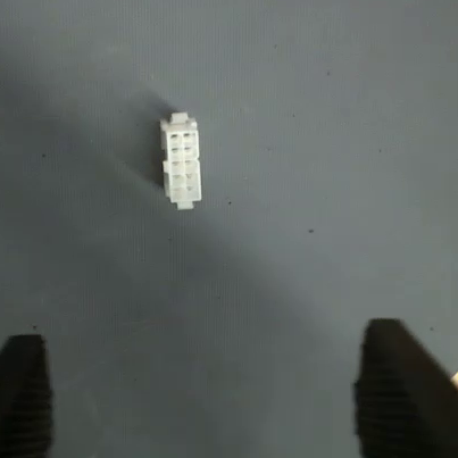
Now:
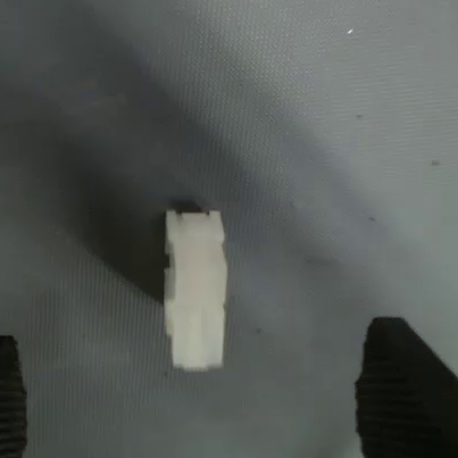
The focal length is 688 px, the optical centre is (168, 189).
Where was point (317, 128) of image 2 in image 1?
[250, 57]
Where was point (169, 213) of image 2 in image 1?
[162, 121]
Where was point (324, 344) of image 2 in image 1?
[276, 210]
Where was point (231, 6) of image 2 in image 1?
out of view
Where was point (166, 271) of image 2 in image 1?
[163, 161]
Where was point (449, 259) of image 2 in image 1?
[350, 139]
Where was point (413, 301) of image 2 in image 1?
[331, 172]
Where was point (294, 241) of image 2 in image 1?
[246, 135]
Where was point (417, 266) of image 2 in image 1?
[330, 146]
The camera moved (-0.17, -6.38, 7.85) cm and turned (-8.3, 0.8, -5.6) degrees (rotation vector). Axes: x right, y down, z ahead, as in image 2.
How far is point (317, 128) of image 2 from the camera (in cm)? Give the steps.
Same point in image 1: (250, 57)
Lens distortion: small
With the camera's turn undone = (250, 57) rotated by (8.3, -0.8, 5.6) degrees = (261, -41)
Parallax in y = -41 - 128 = -169 px
Pixels from centre = -41 - 189 = -230 px
Depth = (focal length · move down - pixels from centre · move ahead) / parallax = (688 · (-6.38) - (-230) · 7.85) / (-169) = (-4389.44 - (-1805.5)) / (-169) = -2583.94 / (-169) = 15.3 cm
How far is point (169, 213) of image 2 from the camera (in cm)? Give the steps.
Same point in image 1: (162, 121)
Lens distortion: small
With the camera's turn undone = (162, 121) rotated by (8.3, -0.8, 5.6) degrees = (164, 18)
Parallax in y = 18 - 213 = -195 px
Pixels from centre = 18 - 189 = -171 px
Depth = (focal length · move down - pixels from centre · move ahead) / parallax = (688 · (-6.38) - (-171) · 7.85) / (-195) = (-4389.44 - (-1342.35)) / (-195) = -3047.09 / (-195) = 15.6 cm
